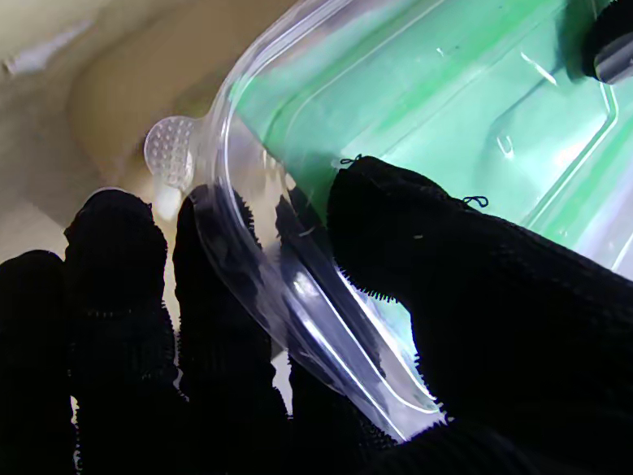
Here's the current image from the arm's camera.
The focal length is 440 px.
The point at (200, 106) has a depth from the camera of 14.8 centimetres.
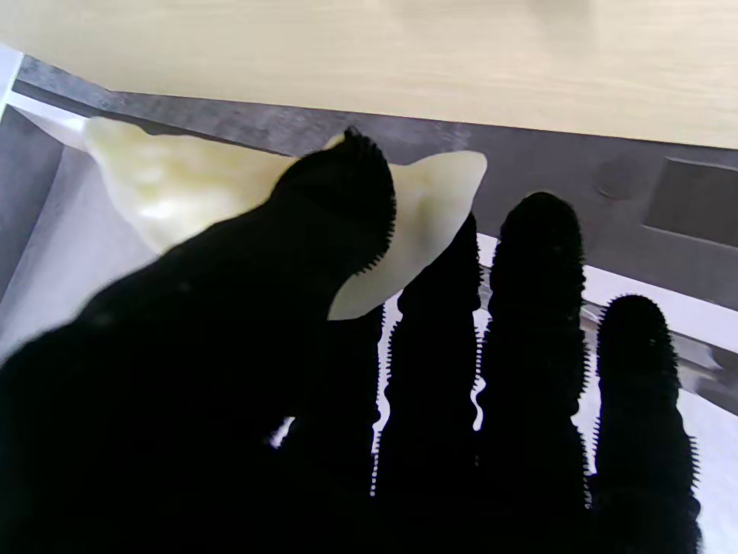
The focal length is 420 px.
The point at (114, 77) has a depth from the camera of 63.8 centimetres.
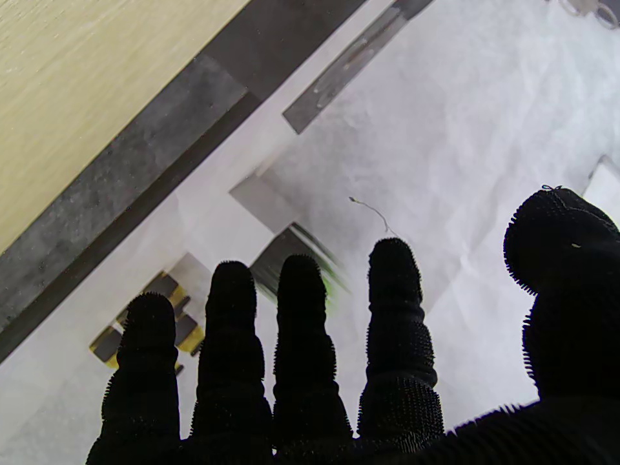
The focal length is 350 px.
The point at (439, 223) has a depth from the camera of 46.6 centimetres.
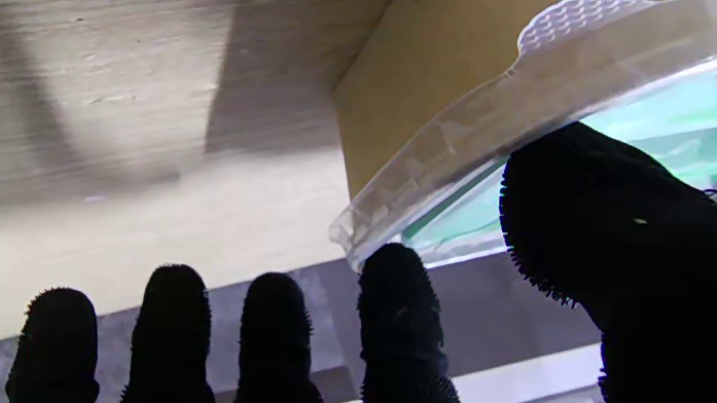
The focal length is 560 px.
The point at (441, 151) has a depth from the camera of 9.1 centimetres.
